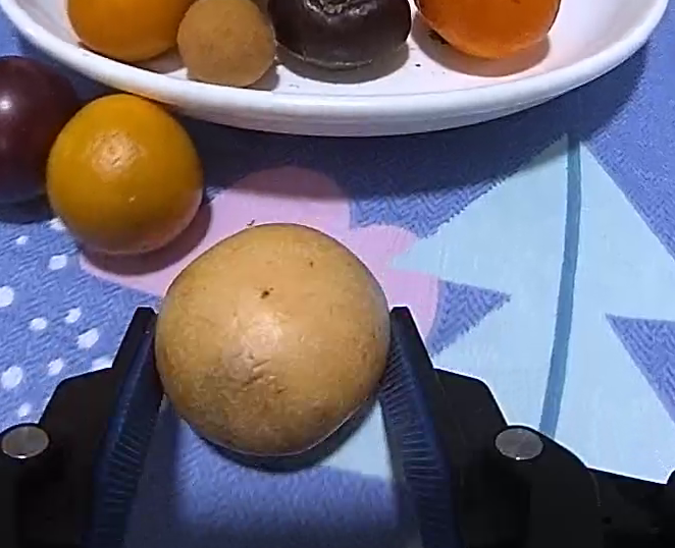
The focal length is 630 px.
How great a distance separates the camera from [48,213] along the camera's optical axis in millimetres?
160

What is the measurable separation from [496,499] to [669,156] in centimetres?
14.5

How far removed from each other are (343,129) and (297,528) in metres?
0.090

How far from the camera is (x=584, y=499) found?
2.82 inches

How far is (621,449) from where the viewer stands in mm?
130

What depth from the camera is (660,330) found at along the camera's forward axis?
145 mm

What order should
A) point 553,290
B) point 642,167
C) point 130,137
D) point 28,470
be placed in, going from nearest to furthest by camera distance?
point 28,470
point 130,137
point 553,290
point 642,167

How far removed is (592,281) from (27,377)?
0.462 ft

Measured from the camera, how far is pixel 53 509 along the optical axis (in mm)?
70

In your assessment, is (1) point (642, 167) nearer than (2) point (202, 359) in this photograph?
No

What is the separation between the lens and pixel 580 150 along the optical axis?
0.177m

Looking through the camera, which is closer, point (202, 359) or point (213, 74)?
point (202, 359)

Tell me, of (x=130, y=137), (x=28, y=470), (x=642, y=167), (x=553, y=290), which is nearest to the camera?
(x=28, y=470)

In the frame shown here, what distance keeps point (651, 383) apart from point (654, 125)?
0.298 feet

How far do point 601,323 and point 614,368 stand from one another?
0.012 m

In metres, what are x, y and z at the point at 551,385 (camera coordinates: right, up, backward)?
(0.049, -0.027, -0.139)

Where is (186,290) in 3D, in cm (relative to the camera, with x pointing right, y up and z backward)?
(-2.7, -0.3, -11.3)

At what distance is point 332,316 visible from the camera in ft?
0.355

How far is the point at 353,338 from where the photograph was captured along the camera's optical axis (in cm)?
10.9

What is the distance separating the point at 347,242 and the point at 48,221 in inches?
3.19

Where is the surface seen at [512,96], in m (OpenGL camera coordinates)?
(0.041, 0.040, -0.138)

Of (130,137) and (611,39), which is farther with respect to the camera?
(611,39)

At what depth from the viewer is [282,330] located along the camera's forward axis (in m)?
0.105
